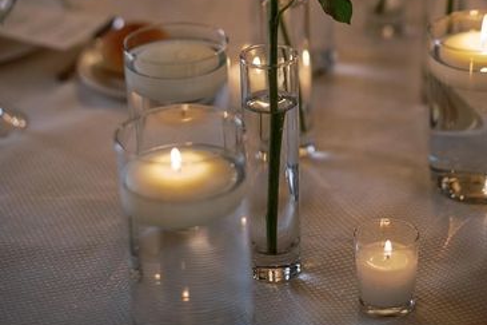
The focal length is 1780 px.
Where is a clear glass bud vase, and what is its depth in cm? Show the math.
Pixel: (272, 158)
Opposite edges: (267, 46), (278, 281)
Size in pixels = √((278 - 267)² + (281 - 46)²) = 235 px
Physical size ≈ 16.5 cm
Distance from the camera = focal length × physical size / size in pixels = 1780 × 16.5 / 235 = 125.0 cm
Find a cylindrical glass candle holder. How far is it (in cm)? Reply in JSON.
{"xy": [187, 246], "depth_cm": 112.1}
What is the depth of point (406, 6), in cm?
172.2
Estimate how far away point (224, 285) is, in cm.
113.5
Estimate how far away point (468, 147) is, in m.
1.364
